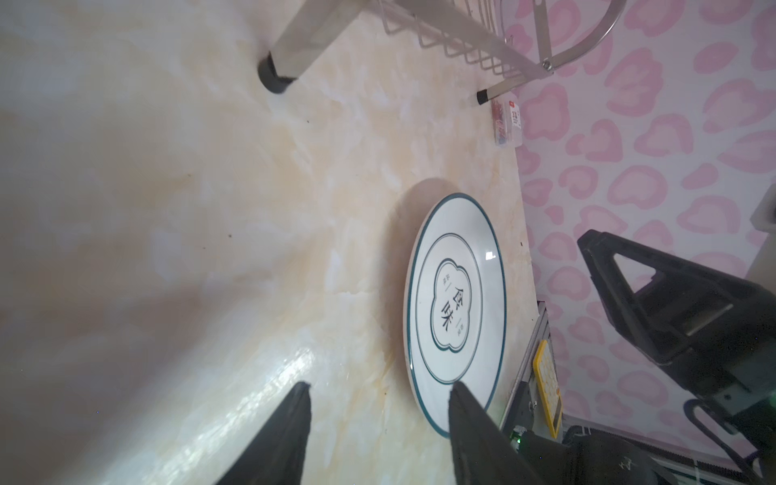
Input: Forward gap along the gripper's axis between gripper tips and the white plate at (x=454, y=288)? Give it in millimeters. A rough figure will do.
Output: 161 millimeters
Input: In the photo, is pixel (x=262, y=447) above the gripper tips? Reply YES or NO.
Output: NO
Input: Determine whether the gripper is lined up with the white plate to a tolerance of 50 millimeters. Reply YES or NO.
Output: NO
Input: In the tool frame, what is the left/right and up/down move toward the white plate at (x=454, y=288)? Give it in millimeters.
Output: right: 79 millimeters; down: 72 millimeters
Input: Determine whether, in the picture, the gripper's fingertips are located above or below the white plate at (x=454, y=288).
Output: below
